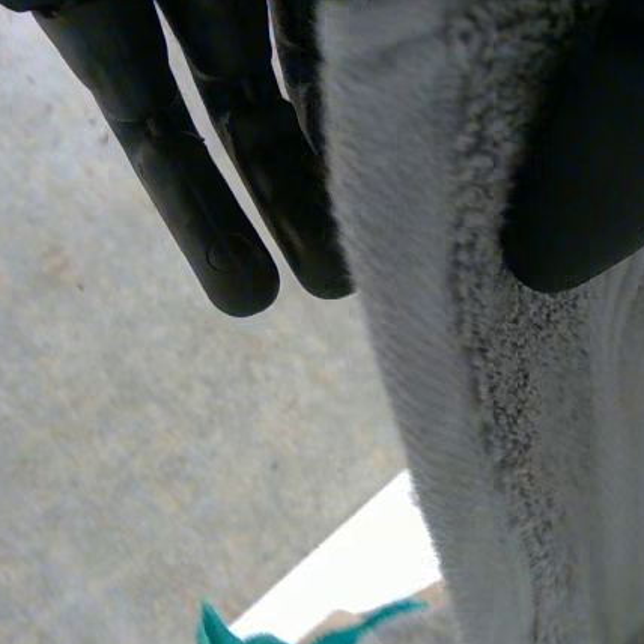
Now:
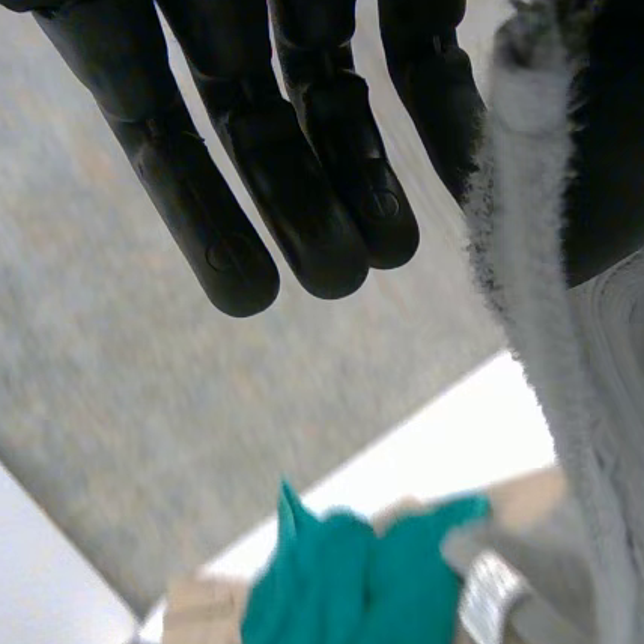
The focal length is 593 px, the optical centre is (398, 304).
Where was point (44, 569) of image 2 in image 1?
out of view
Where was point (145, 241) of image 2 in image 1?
[43, 347]
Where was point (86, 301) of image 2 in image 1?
out of view
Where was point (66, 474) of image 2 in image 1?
out of view
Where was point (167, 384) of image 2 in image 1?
[74, 506]
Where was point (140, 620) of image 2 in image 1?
out of view
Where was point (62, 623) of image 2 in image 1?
out of view
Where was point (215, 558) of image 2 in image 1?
out of view
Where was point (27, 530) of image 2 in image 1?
out of view
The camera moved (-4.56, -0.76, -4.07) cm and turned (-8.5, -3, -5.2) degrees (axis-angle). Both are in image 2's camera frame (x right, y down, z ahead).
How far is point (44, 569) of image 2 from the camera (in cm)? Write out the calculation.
In image 1: out of view, so can't triangulate
Estimated depth: about 60.0 cm
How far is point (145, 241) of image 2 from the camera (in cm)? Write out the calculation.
In image 1: (43, 347)
Lens distortion: small
Corrected for the turn = (43, 347) rotated by (8.5, 3, 5.2) degrees = (84, 229)
Parallax in x = 84 - 145 = -61 px
Pixels from centre = 84 - 398 = -314 px
Depth = (focal length * move right - pixels from centre * move ahead) / parallax = (593 * (-4.56) - (-314) * (-4.07)) / (-61) = (-2704.08 - 1277.98) / (-61) = -3982.06 / (-61) = 65.3 cm
